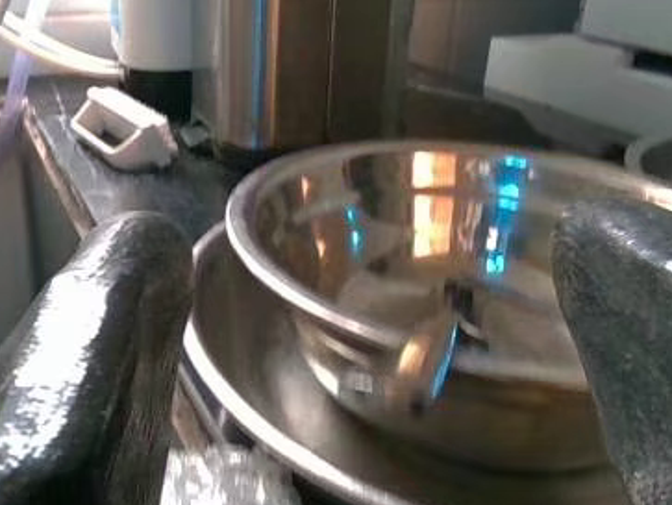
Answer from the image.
Along the camera's viewing axis, the surface at (576, 82) is 538 mm out.
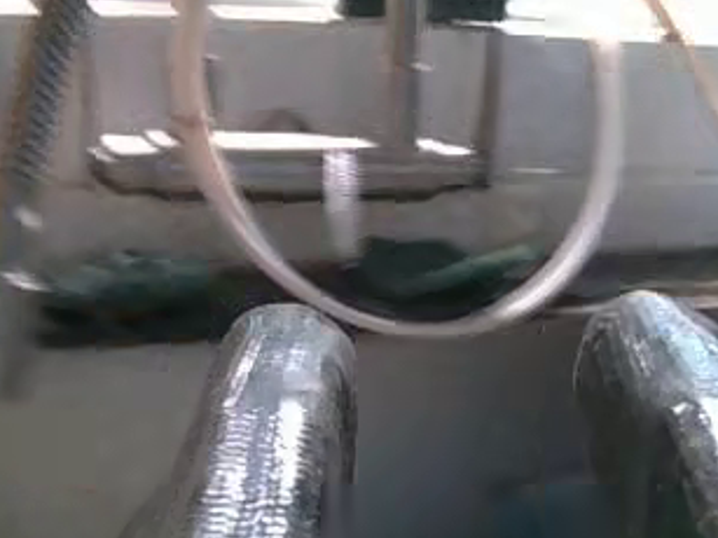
Along the camera's viewing axis, the surface at (92, 218) is 424 mm out.
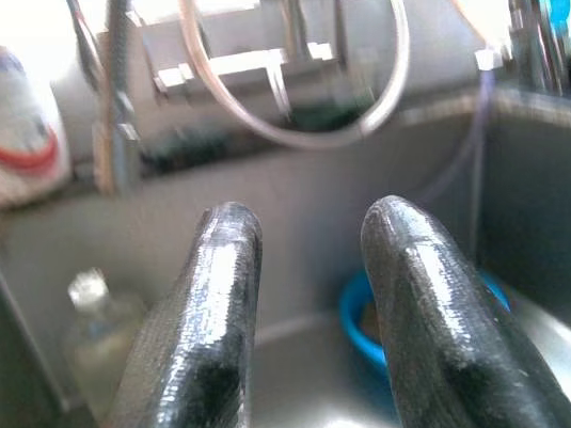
Along the camera's viewing axis, the surface at (322, 130) is 405 mm out.
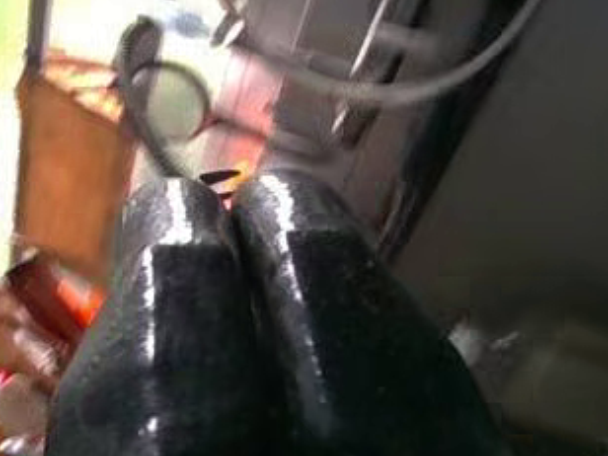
Along the camera's viewing axis, the surface at (162, 70) is 656 mm out.
